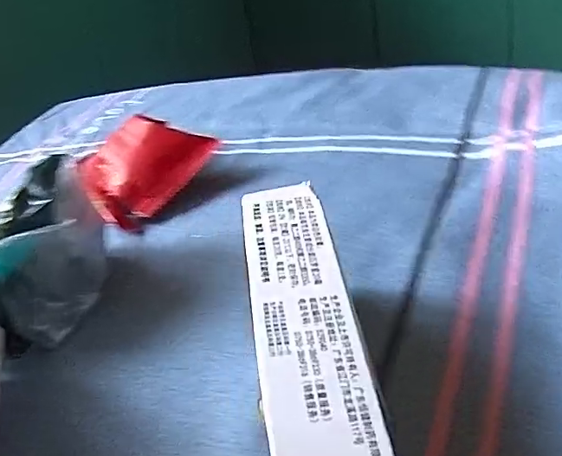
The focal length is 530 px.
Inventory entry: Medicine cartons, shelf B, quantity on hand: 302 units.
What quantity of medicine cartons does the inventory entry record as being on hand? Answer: The inventory entry records 302 units on hand.
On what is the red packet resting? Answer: The red packet is resting on a blue-grey cloth with stripes.
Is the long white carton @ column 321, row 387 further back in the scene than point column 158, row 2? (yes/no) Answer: no
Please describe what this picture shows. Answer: The picture shows a white box with printed text, a shiny red packet and a clear plastic bag on a striped blue-grey cloth, with a dark green background.
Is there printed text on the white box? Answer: Yes, there is printed text on the white box.
